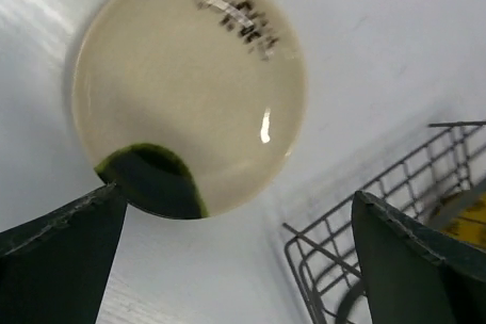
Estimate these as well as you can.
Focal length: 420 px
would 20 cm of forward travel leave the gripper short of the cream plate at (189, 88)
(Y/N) N.
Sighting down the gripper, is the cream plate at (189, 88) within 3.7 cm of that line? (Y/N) N.
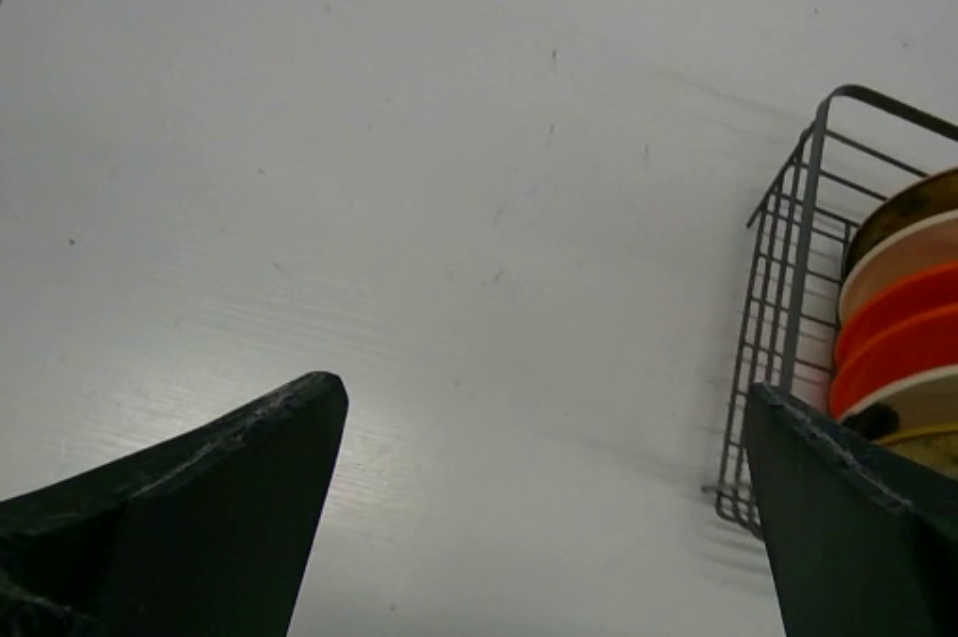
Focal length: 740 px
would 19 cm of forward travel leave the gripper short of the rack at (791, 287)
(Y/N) Y.
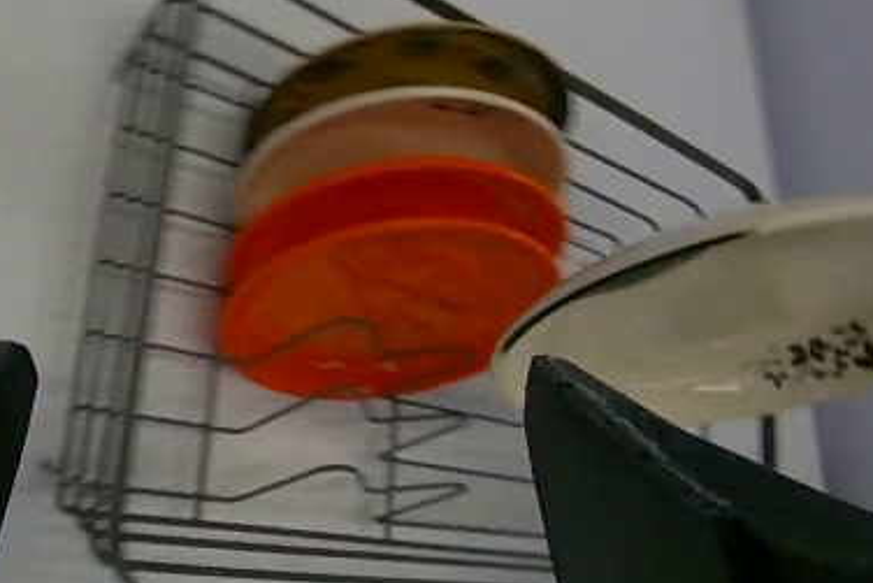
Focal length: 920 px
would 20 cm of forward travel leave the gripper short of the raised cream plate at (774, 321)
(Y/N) N.
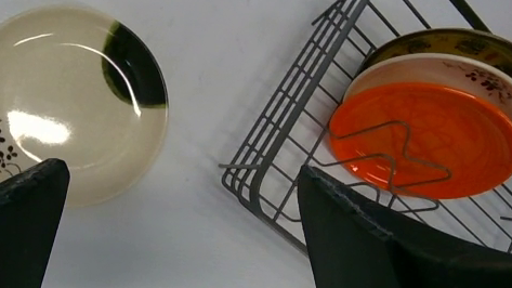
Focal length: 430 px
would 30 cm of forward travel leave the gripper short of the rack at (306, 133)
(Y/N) N.
